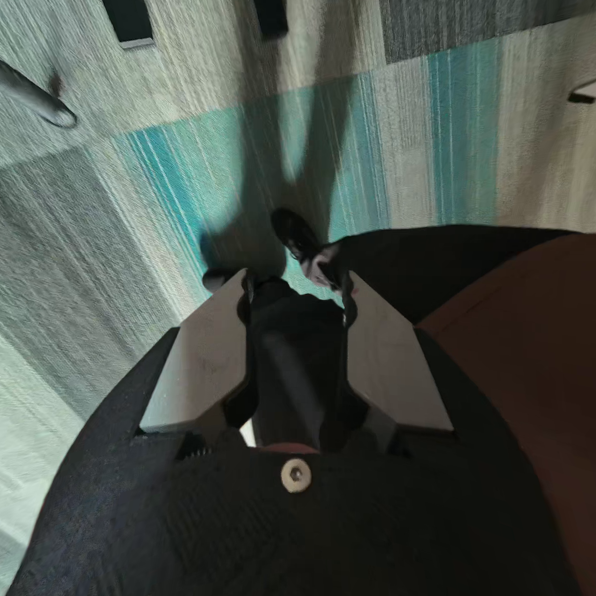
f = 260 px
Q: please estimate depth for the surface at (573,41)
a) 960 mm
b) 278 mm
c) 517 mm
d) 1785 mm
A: a
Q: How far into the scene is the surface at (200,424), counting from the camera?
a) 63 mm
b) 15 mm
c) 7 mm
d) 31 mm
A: a
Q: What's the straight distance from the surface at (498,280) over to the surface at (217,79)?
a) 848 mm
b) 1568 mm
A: a
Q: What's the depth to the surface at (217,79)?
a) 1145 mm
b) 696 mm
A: b
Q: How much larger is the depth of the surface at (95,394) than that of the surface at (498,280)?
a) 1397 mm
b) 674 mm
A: b
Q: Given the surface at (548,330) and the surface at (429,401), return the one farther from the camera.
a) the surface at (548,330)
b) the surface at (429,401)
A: a
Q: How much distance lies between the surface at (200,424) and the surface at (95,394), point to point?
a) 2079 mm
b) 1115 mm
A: b
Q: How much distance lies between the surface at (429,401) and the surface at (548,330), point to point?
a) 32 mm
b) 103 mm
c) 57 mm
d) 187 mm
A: d
